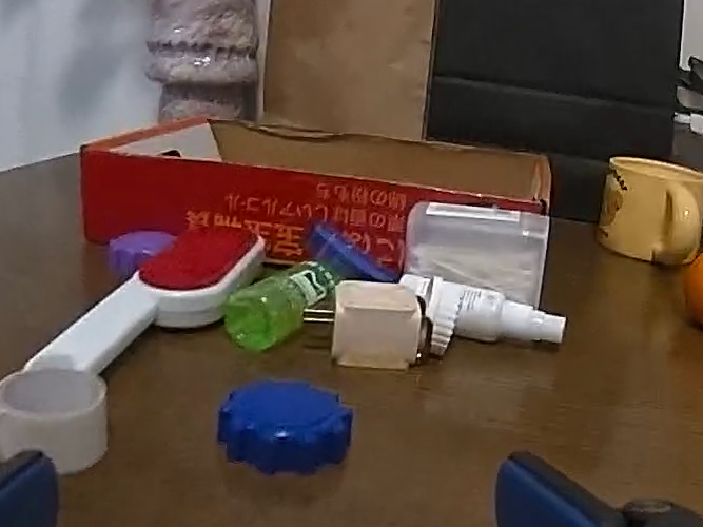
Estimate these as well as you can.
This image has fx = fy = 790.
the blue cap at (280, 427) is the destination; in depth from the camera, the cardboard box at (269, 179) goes closer
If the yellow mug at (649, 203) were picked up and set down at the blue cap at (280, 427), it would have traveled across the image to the left.
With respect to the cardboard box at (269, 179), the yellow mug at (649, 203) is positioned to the right in the frame.
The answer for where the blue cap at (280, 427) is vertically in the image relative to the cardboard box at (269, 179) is down.
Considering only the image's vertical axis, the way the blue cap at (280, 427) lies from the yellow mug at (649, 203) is down.
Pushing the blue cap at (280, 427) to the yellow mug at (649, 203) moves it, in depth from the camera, farther
